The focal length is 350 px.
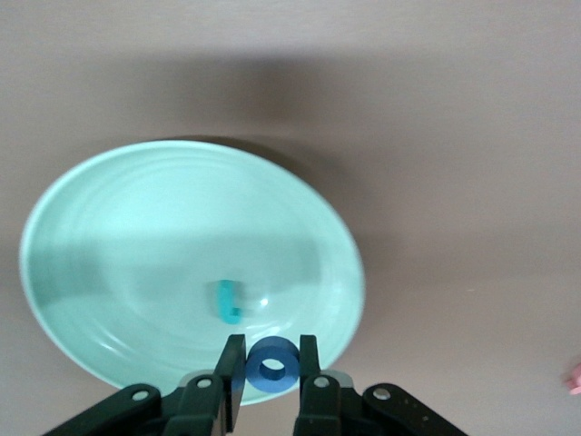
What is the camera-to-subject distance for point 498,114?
0.193 meters

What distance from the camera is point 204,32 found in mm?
169

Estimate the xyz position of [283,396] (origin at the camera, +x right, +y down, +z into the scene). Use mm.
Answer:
(-8, 144, 289)

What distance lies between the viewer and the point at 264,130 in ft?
0.629

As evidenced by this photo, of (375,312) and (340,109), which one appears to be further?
(375,312)

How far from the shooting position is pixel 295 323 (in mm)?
244

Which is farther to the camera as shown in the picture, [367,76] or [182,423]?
[367,76]

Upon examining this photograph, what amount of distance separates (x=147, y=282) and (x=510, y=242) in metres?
0.240

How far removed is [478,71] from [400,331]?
0.181 meters

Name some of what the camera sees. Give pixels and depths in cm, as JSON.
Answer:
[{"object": "green plate", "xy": [119, 227], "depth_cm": 20.7}]

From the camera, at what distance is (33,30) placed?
16.5 centimetres

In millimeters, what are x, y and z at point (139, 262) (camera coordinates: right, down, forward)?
(-96, 26, 219)

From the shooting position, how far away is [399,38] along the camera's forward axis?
17.4cm

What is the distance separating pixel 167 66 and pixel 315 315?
0.173 metres

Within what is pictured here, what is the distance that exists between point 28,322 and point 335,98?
25.5 cm

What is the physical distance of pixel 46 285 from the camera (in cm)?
20.6

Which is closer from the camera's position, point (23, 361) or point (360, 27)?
point (360, 27)

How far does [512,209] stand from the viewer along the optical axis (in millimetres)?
221
